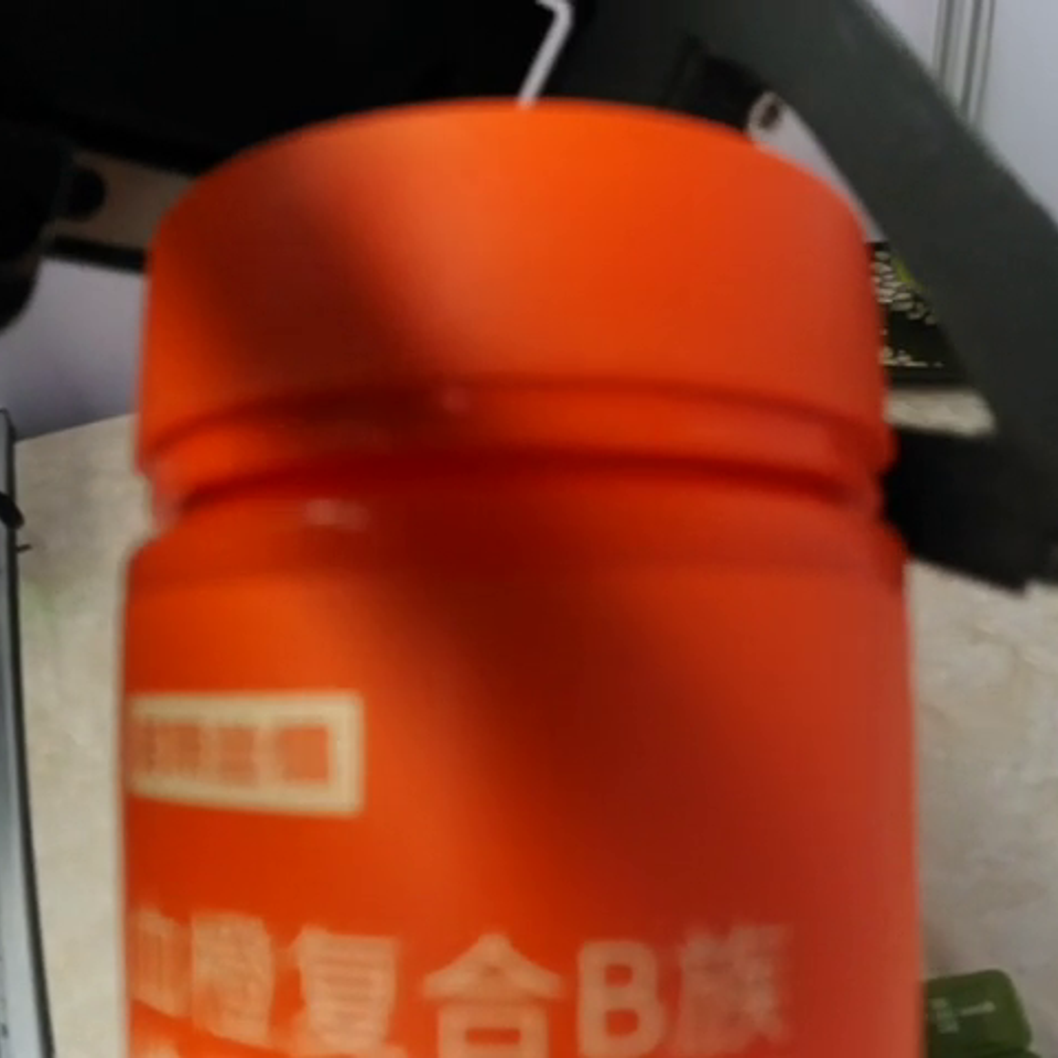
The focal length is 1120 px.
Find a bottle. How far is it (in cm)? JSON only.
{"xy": [516, 699], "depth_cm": 4.8}
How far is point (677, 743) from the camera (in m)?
0.049
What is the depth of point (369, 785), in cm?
4.8
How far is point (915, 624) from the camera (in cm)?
49.1
